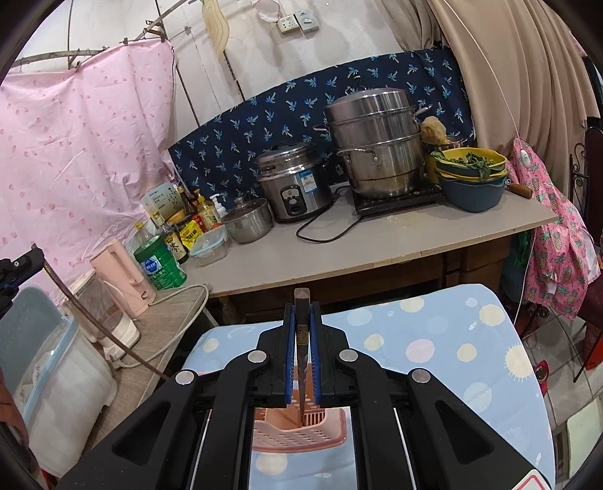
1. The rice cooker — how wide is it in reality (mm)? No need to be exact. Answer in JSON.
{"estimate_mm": 229}
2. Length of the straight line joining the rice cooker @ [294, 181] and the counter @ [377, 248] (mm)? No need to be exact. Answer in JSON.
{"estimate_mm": 369}
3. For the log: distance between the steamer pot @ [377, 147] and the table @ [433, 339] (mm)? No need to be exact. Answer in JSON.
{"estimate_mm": 490}
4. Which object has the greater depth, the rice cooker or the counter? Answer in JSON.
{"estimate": "rice cooker"}
